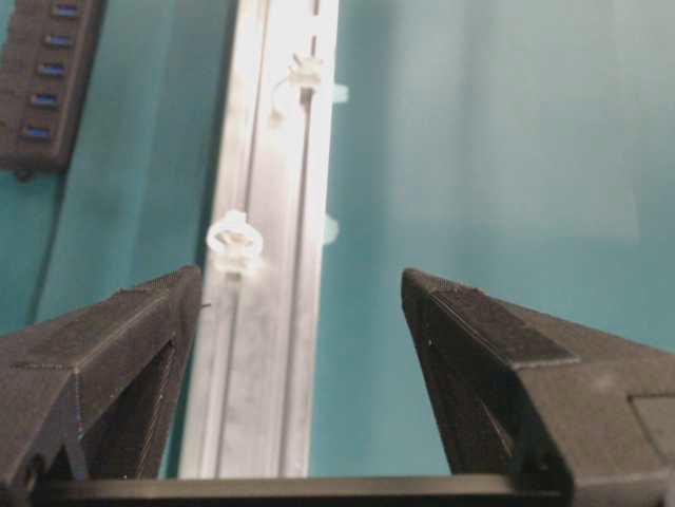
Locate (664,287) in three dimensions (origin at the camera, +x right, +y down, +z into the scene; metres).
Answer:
(0.200, 0.022, 0.392)

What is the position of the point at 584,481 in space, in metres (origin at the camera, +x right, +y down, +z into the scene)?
(0.027, 0.024, 0.068)

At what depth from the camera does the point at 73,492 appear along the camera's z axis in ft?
0.241

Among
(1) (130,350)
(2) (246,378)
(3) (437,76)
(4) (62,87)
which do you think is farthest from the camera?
(3) (437,76)

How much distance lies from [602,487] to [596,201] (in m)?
0.371

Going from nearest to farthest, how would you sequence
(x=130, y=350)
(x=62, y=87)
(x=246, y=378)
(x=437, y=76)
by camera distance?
1. (x=130, y=350)
2. (x=246, y=378)
3. (x=62, y=87)
4. (x=437, y=76)

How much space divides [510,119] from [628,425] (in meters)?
0.372

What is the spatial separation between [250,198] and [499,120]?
6.59 inches

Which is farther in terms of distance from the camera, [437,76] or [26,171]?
[437,76]

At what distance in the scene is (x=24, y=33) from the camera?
391 mm

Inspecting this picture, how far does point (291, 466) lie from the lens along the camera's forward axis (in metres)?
0.330

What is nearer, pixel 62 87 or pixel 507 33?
pixel 62 87

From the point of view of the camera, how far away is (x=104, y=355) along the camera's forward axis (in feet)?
0.311

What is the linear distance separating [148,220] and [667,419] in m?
0.330

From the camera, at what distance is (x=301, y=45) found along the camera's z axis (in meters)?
0.406

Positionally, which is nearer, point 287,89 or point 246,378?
point 246,378

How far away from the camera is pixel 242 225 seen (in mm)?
329

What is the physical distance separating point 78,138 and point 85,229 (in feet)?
0.189

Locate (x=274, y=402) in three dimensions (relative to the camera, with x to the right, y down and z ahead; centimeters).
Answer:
(-2.5, 7.7, 33.8)

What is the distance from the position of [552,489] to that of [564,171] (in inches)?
14.55

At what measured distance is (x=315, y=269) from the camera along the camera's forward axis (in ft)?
1.193

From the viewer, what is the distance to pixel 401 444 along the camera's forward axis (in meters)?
0.346

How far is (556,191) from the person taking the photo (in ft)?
1.339
